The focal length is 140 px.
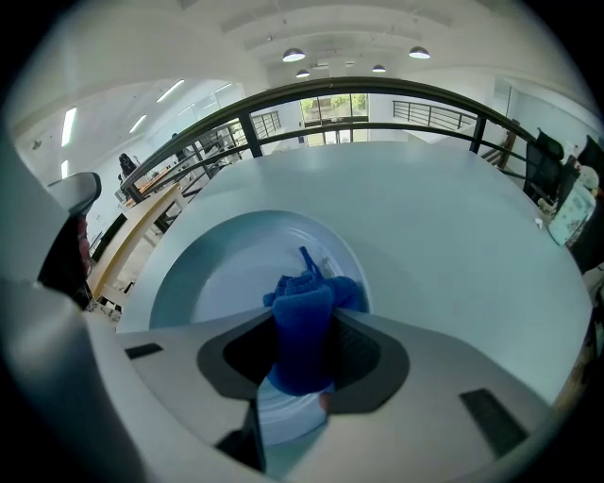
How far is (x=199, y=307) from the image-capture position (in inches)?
6.23

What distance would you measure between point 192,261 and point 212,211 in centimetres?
17.2

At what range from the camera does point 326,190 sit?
0.893ft

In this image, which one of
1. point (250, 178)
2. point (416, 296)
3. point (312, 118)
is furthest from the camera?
point (312, 118)

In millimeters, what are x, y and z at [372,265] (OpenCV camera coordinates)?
(85, 27, 155)

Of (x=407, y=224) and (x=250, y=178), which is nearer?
(x=407, y=224)

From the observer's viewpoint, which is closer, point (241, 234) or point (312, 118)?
point (241, 234)

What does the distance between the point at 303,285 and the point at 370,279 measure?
8.9cm

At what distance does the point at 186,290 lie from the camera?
0.547 feet

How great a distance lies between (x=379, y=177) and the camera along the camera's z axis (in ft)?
0.887

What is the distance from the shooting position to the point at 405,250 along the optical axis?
0.515 ft

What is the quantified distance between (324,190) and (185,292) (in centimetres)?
29.4

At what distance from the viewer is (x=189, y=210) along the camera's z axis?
1.167 ft

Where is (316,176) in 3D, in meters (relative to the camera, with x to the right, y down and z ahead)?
(0.040, -0.153, 0.317)

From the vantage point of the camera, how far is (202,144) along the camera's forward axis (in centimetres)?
229.2

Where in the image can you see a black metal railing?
(378, 90)

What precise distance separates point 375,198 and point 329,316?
221mm

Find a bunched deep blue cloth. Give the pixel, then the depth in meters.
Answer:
[304,320], 0.082 meters

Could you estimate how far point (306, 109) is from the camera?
455.3cm
